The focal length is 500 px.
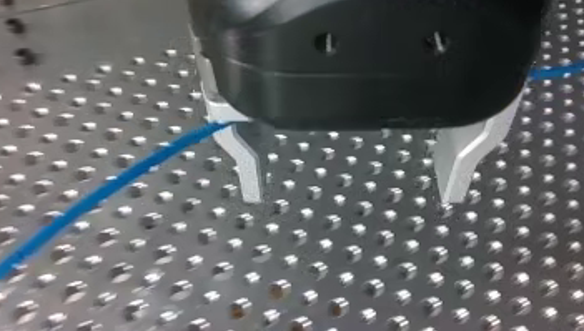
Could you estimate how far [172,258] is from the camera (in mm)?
239

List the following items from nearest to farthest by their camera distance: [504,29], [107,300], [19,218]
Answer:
[504,29] < [107,300] < [19,218]

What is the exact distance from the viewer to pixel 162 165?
0.885 ft

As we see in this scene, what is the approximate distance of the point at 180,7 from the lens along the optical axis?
0.35 metres

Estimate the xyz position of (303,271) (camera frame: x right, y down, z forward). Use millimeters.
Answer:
(6, 51, 241)

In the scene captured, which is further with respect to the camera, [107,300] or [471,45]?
[107,300]

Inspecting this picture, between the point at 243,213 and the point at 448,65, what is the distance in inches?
7.38

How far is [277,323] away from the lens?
0.739 feet

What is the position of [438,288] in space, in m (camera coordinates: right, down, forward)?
(0.071, 0.060, 0.242)

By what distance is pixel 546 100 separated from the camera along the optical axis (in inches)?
12.99

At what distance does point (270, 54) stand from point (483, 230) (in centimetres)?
21.8

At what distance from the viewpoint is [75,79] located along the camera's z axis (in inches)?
11.85

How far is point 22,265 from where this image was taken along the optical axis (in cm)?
23.1

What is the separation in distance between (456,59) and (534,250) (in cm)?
21.5

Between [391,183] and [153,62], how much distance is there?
0.16 metres

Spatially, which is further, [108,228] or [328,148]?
[328,148]

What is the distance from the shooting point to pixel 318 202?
265 mm

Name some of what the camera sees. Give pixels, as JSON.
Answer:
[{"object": "part-hidden blue cable", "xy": [80, 207]}]
